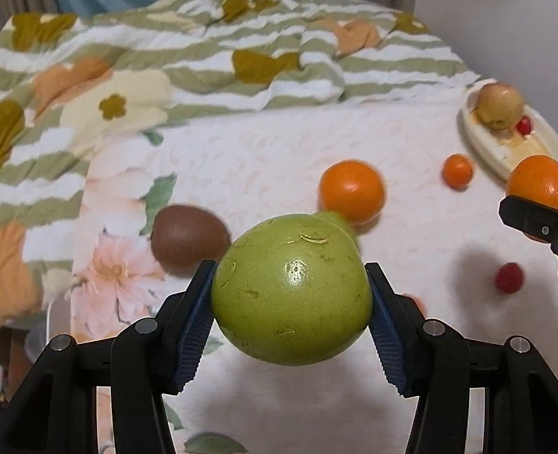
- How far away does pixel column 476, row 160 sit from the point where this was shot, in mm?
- About 322mm.
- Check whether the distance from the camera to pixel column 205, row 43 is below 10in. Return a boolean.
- False
